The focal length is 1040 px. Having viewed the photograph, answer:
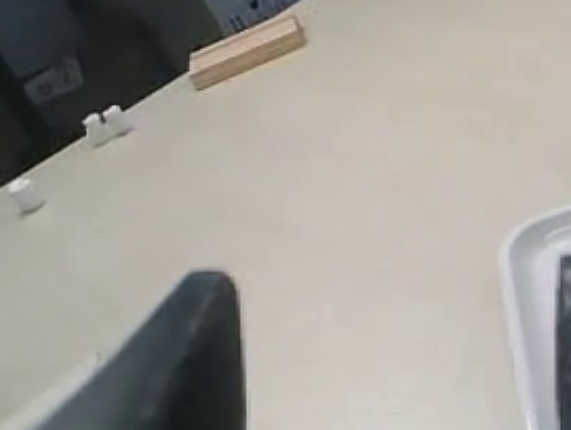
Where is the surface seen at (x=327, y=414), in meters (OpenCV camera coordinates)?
(0.021, 0.095, 0.524)

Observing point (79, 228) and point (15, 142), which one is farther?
point (15, 142)

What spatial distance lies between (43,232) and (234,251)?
22.4 centimetres

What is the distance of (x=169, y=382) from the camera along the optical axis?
9.5cm

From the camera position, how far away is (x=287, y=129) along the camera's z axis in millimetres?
824

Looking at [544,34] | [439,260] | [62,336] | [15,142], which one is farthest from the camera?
[15,142]

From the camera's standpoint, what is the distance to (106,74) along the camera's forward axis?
2.020 meters

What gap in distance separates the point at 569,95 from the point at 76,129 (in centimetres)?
141.2

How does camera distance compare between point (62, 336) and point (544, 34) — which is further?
point (544, 34)

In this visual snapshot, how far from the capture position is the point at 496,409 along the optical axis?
472 millimetres

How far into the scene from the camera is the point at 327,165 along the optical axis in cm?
74.2

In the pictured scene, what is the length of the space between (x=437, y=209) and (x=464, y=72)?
0.598 ft

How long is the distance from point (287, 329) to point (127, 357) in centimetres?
49.8

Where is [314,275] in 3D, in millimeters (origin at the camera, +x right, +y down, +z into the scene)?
(18, 35, 630)

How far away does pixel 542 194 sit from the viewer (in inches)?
23.39

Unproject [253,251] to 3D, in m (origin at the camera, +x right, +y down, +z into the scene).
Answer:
(-0.020, 0.023, 0.685)

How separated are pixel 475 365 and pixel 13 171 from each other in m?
1.535

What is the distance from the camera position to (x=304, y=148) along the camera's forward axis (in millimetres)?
782

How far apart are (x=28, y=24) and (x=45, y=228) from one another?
124.1 cm

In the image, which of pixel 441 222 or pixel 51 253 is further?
pixel 51 253

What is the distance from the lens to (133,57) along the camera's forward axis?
2.054m

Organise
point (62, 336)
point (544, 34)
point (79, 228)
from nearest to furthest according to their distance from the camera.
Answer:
1. point (62, 336)
2. point (544, 34)
3. point (79, 228)

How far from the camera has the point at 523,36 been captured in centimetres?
78.1
